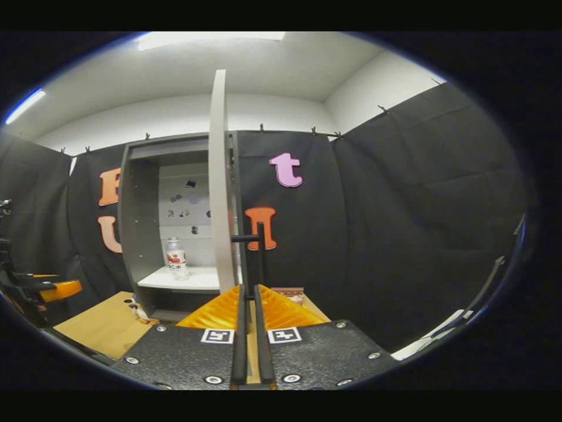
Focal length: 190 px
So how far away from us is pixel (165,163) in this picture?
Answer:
The depth is 687 mm.
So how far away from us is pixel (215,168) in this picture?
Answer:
The depth is 151 mm.
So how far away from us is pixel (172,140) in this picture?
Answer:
The depth is 525 mm.
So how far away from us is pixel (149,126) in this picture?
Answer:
The depth is 1345 mm.
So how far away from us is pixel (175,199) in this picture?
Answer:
The depth is 760 mm.
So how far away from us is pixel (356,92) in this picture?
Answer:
The depth is 1458 mm.
